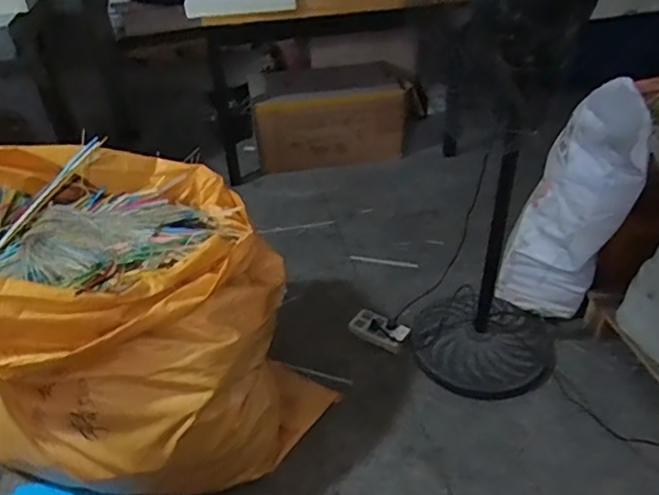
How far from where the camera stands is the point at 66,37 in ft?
7.374

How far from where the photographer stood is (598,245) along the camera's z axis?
5.457 feet

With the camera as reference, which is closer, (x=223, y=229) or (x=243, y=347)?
(x=243, y=347)

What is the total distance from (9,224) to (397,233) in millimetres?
1307

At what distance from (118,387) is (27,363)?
17.8cm

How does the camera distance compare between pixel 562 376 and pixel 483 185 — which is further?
pixel 562 376

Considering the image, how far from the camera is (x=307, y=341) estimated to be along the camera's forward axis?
1659 millimetres

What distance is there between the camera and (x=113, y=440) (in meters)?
1.223

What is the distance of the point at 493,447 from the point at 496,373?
0.209 metres

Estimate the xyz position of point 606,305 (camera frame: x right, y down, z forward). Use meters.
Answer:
(0.846, 0.176, 1.779)

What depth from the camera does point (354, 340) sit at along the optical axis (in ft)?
5.677

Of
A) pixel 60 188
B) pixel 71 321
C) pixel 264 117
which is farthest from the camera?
pixel 264 117

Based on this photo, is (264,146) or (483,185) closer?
(483,185)

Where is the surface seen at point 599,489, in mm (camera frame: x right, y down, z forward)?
(670, 602, 1449)

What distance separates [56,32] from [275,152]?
0.932 metres

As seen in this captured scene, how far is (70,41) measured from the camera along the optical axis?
89.22 inches

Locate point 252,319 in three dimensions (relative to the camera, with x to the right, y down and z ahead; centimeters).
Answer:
(-17.0, 15.8, 128.6)

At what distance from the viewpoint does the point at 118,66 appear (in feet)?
7.996

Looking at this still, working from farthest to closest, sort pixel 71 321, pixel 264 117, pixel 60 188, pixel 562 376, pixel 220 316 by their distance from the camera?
pixel 264 117 > pixel 562 376 > pixel 60 188 > pixel 220 316 > pixel 71 321

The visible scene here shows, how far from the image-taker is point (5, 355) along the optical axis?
112.2 cm

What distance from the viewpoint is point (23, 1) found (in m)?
1.804

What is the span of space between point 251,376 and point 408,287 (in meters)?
0.917

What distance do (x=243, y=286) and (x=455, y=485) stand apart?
2.342ft
